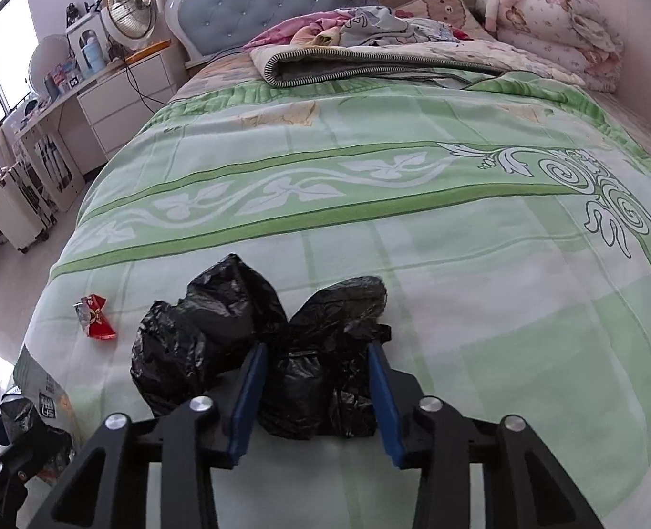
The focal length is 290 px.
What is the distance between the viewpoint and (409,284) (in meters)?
0.153

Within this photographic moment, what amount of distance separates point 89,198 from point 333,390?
15.35 inches

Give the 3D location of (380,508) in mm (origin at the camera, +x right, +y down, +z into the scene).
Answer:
(22, 94, 83)

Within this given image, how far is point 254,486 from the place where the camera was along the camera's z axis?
0.092m

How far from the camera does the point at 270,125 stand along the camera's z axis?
30.4cm

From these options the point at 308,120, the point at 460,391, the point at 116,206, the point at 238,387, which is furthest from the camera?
the point at 308,120

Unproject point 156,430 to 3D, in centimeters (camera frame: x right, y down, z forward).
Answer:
(-4.7, 4.6, 6.2)

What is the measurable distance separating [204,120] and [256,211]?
24.4cm

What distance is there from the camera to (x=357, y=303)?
0.117 m

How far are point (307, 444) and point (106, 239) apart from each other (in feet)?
0.758

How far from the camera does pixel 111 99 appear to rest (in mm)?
1071

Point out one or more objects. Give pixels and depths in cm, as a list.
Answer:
- black bag [315, 384]: 9.8 cm

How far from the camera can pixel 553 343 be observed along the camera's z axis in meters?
0.116

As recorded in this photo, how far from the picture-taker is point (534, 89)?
1.312 feet

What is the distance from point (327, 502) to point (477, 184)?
9.06 inches

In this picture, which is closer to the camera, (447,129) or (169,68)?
(447,129)

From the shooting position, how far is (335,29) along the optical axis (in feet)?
1.719

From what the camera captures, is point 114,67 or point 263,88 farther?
point 114,67
